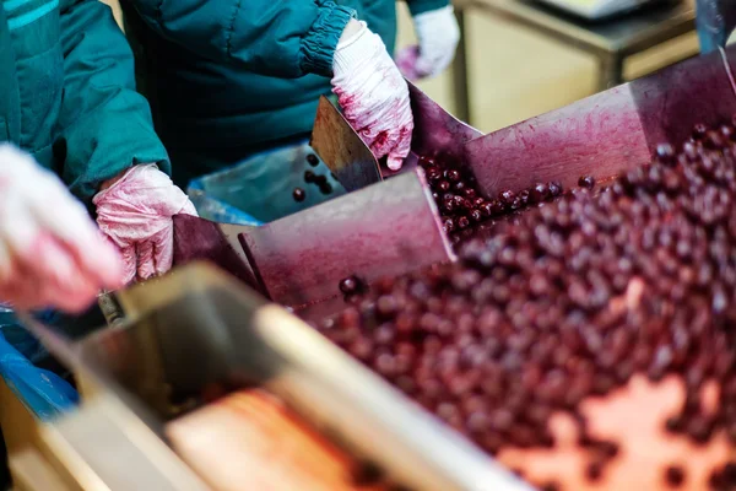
So how far away from us is the white glove at (373, 93) in this picture? No need to be exact. Say it as you would aloud.
Answer:
one hundred thirty centimetres
